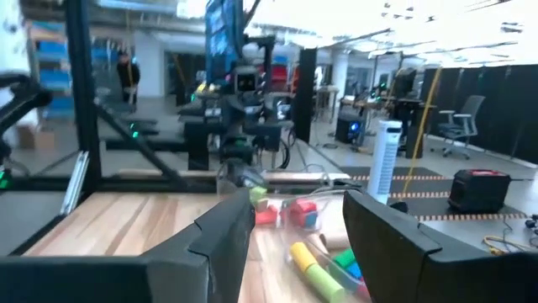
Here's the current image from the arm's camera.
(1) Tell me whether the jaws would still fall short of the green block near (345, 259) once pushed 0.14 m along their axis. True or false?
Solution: true
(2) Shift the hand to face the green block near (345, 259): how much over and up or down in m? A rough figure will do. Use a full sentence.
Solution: The planar move that aligns the end effector with the green block near (345, 259) is 0.11 m right and 0.28 m down.
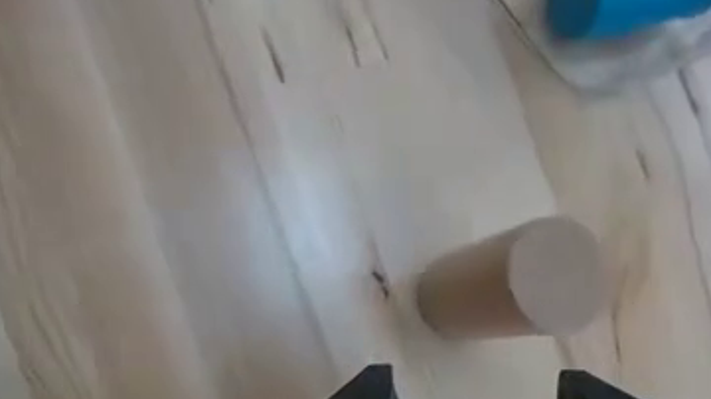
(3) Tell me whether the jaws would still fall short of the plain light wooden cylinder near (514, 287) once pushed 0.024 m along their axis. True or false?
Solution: true
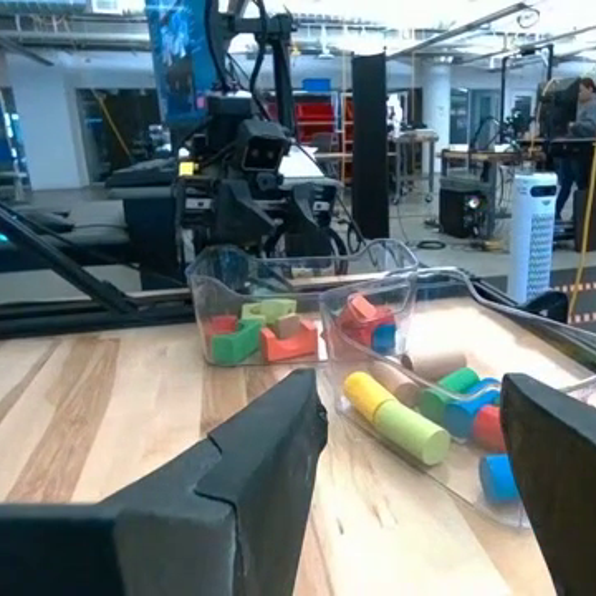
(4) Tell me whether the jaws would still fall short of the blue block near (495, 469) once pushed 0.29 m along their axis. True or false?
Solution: false
